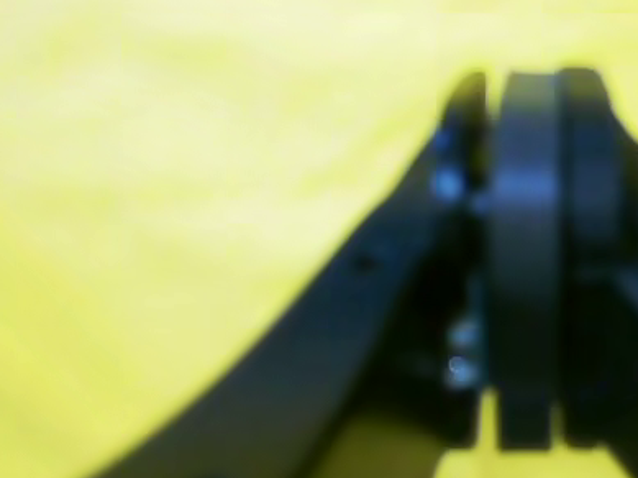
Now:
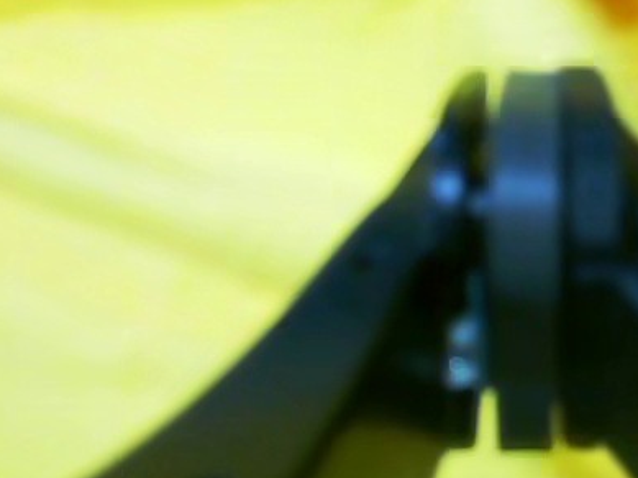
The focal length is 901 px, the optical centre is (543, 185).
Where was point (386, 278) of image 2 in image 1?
on the gripper
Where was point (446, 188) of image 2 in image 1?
on the gripper
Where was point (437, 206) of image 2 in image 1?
on the gripper
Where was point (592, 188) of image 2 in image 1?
on the gripper
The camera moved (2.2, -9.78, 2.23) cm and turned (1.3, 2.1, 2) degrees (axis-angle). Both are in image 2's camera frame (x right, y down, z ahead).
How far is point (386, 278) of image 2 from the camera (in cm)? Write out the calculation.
Same point in image 1: it moves with the camera, so can't triangulate
Estimated depth ≈ 8.1 cm
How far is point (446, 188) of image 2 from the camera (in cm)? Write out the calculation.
Same point in image 1: it moves with the camera, so can't triangulate
Estimated depth ≈ 9.3 cm
